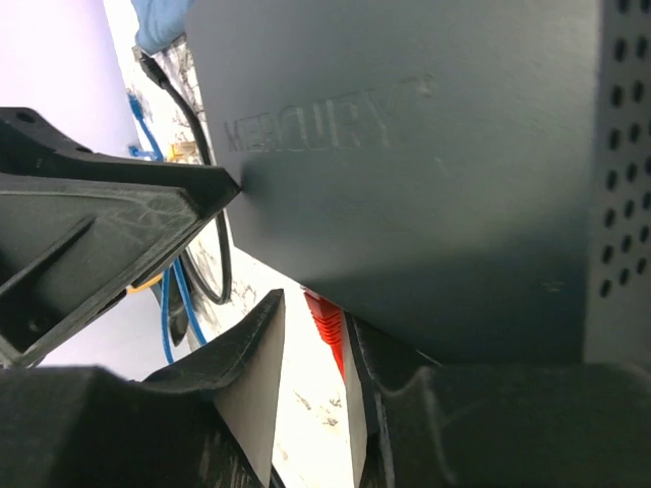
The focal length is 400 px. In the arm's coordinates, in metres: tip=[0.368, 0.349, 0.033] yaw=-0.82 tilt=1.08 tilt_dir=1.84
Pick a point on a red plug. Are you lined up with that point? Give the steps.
Red plug: at (326, 320)
Spot straight below the gripper: (311, 298)
Offset right in the picture ≈ 0.008 m
Offset up in the picture ≈ -0.006 m
Picture right, in the arm's axes = (cos(yaw), sin(yaw)) = (cos(-0.82), sin(-0.82)) = (0.682, -0.731)
Picture up, in the arm's axes = (-sin(yaw), cos(yaw)) = (0.731, 0.682)
Move = offset right × picture right + offset up × picture up = 0.008 × (0.682, -0.731) + (-0.006) × (0.731, 0.682) = (0.001, -0.010) m
Goal = tip + move = (0.368, 0.349) + (0.001, -0.010) = (0.369, 0.339) m
Distance to move = √(0.001² + (-0.010)²) = 0.010 m
Lined up (within 0.02 m)? 0.010 < 0.02, so yes
